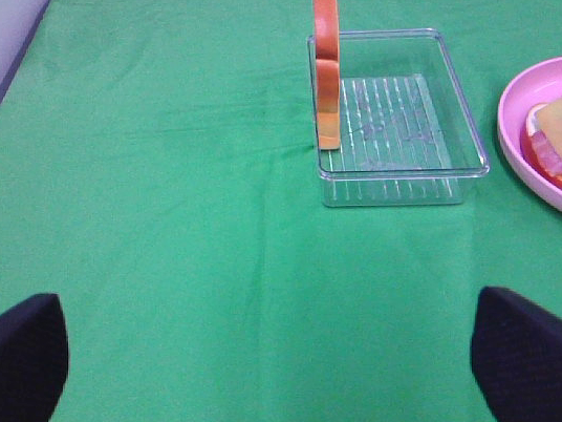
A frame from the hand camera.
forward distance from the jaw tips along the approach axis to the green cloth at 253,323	22.2 cm
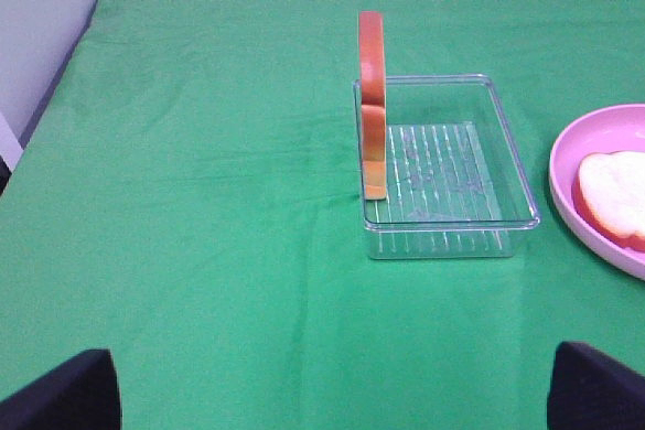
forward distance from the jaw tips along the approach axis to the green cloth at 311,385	21.8 cm
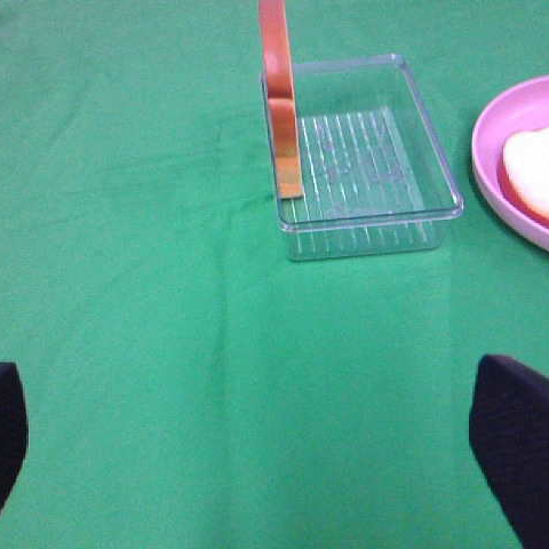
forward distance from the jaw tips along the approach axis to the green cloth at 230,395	22.1 cm
